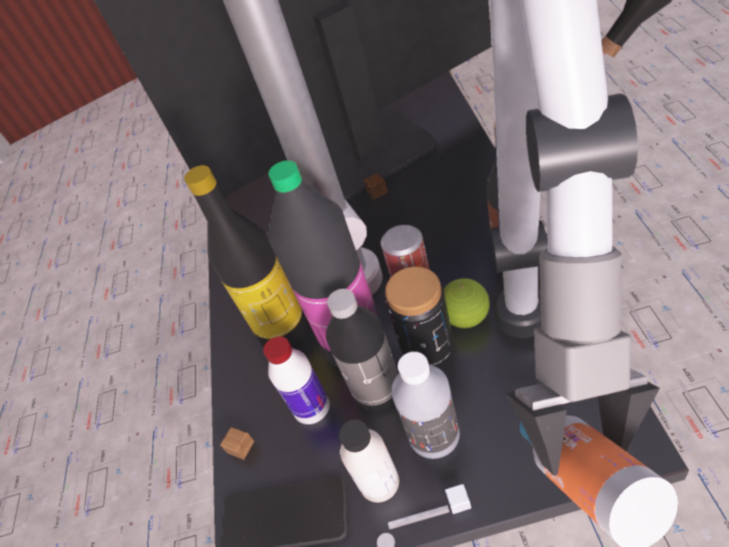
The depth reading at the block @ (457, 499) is 643 mm.
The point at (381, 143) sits 1065 mm from the camera.
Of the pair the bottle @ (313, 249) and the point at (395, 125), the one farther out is the point at (395, 125).
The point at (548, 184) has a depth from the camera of 379 mm.
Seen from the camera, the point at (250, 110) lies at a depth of 924 mm.
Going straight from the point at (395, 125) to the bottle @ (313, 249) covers 565 mm.
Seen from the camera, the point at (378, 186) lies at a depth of 1002 mm.
